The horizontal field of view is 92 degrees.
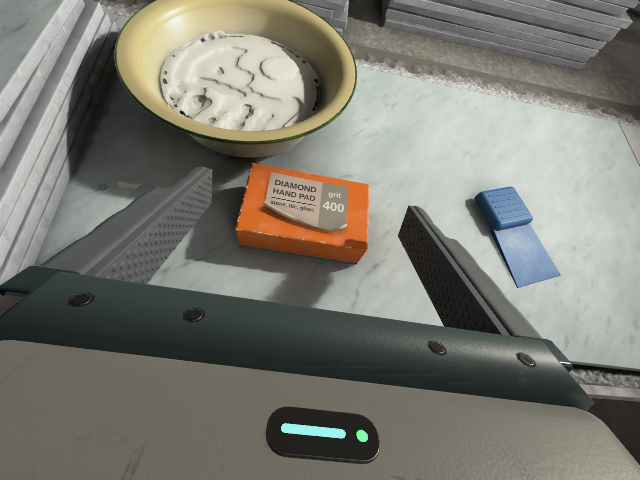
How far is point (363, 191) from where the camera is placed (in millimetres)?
244

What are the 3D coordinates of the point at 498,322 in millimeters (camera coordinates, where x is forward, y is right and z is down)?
(110, 63, 29)

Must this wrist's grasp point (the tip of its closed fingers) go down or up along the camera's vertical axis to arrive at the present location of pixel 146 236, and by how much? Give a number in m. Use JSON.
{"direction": "down", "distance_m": 0.023}

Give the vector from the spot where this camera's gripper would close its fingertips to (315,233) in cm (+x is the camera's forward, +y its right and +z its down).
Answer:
(1.4, 0.3, 1.9)

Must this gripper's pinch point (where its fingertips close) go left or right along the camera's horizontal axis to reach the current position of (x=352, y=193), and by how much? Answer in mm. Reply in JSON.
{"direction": "right", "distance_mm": 32}

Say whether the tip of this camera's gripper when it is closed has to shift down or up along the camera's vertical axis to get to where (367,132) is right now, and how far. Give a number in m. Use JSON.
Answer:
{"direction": "up", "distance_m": 0.086}

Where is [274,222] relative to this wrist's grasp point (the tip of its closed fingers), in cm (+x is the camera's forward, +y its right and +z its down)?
(1.2, -2.6, 1.2)

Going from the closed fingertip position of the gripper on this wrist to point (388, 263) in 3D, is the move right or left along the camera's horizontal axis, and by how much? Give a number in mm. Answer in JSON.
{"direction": "right", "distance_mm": 63}

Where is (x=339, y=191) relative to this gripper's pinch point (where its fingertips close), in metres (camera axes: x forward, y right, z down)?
(0.033, 0.021, -0.014)

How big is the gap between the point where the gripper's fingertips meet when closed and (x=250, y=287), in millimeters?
76

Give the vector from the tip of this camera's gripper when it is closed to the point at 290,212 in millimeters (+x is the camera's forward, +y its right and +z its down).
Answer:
(18, -15, 4)

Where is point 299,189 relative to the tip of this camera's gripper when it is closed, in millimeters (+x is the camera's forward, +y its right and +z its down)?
(28, -9, -14)

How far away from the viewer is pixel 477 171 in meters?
0.317

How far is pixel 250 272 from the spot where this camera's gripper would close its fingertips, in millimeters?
71

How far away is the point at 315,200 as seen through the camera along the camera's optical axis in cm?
23.3

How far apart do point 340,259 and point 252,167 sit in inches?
3.85

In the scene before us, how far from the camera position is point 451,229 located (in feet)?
0.918

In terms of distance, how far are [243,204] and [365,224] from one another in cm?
9.0

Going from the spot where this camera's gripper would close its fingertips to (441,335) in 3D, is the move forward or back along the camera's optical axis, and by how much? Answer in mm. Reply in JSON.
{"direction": "back", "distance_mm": 126}

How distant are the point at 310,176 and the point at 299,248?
58 millimetres
